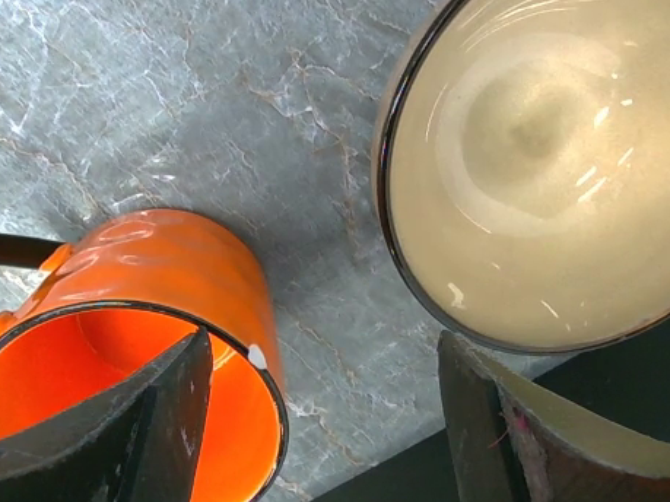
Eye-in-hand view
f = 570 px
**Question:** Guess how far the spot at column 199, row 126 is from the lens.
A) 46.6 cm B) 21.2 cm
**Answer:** B) 21.2 cm

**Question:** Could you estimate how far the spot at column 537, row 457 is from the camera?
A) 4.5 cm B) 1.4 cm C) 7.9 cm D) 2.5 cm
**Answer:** C) 7.9 cm

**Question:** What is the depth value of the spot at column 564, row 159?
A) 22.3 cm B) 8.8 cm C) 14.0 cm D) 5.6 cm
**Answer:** A) 22.3 cm

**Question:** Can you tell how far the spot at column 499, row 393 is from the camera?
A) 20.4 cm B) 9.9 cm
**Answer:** B) 9.9 cm

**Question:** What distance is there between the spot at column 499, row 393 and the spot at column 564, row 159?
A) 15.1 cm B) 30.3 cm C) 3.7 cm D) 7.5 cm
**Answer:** A) 15.1 cm

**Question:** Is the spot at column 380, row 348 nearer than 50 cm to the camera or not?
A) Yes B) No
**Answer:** A) Yes

